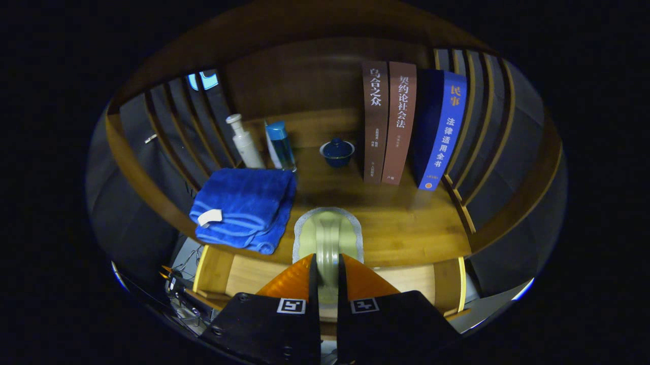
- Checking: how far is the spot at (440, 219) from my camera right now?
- 24.5 centimeters
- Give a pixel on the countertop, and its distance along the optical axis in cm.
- (406, 222), 25.4 centimeters
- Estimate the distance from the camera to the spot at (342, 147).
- 35.6 centimeters
